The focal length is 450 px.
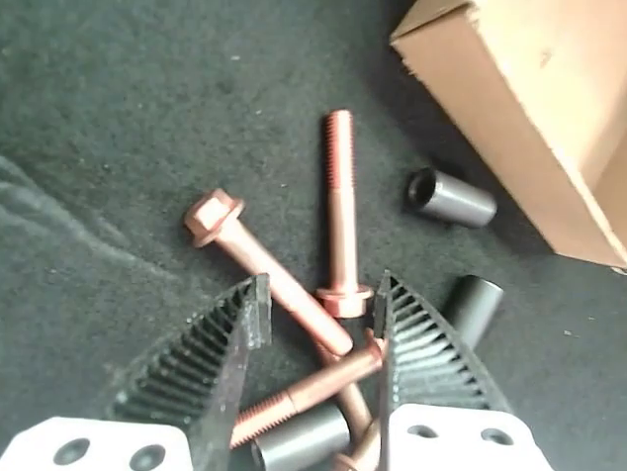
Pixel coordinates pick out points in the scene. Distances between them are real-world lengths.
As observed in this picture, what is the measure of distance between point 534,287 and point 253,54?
0.172m

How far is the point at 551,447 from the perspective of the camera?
0.725 ft

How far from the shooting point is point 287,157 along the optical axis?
0.177 metres

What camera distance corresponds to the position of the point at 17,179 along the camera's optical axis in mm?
139

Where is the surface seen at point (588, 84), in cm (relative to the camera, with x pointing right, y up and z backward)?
(15.5, 8.5, -25.1)

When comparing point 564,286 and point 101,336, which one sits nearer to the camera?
point 101,336

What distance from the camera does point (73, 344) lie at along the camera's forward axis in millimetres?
142

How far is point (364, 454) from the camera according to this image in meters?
0.176

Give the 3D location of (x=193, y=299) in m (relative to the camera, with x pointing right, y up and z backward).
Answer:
(-0.042, -0.022, -0.158)

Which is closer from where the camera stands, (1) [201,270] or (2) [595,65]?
(1) [201,270]

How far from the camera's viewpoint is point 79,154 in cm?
14.7

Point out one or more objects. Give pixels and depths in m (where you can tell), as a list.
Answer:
- box wall [551, 118]
- crossing bolt [265, 259]: 0.160 m
- flange-headed bolt [339, 207]: 0.176 m

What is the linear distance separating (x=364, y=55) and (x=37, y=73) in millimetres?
123

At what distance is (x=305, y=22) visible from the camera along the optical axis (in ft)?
0.593

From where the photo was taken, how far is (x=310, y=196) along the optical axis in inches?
7.06

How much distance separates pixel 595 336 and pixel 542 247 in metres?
0.058
